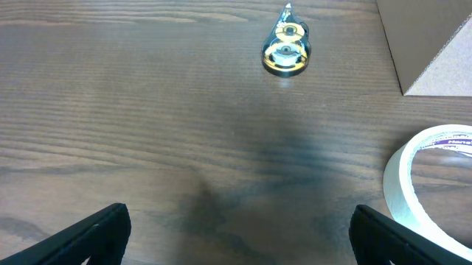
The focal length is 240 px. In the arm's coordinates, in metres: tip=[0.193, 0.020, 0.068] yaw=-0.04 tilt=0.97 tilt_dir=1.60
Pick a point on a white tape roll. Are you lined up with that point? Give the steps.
White tape roll: at (450, 137)
Going straight down, the gripper lands at: (246, 237)
Offset right in the image ≈ 0.145 m
Offset up in the image ≈ 0.064 m
Image right, in the arm's axes = (cos(yaw), sin(yaw)) = (cos(-0.04), sin(-0.04)) = (0.999, -0.040)
Image up, in the arm's axes = (-sin(yaw), cos(yaw)) = (0.040, 0.999)
Move = offset right × image right + offset up × image up = 0.145 × (0.999, -0.040) + 0.064 × (0.040, 0.999) = (0.147, 0.058) m
New position = tip + move = (0.193, 0.020) + (0.147, 0.058) = (0.340, 0.078) m
Length of the move = √(0.147² + 0.058²) = 0.158 m
Lined up (within 0.02 m)? 0.158 ≥ 0.02, so no
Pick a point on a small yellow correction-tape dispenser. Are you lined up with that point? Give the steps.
Small yellow correction-tape dispenser: at (285, 46)
Going straight down, the gripper lands at: (246, 237)
Offset right in the image ≈ 0.038 m
Offset up in the image ≈ 0.166 m
Image right, in the arm's axes = (cos(yaw), sin(yaw)) = (cos(-0.04), sin(-0.04)) = (0.999, -0.040)
Image up, in the arm's axes = (-sin(yaw), cos(yaw)) = (0.040, 0.999)
Move = offset right × image right + offset up × image up = 0.038 × (0.999, -0.040) + 0.166 × (0.040, 0.999) = (0.045, 0.164) m
New position = tip + move = (0.193, 0.020) + (0.045, 0.164) = (0.238, 0.184) m
Length of the move = √(0.045² + 0.164²) = 0.170 m
Lined up (within 0.02 m)? 0.170 ≥ 0.02, so no
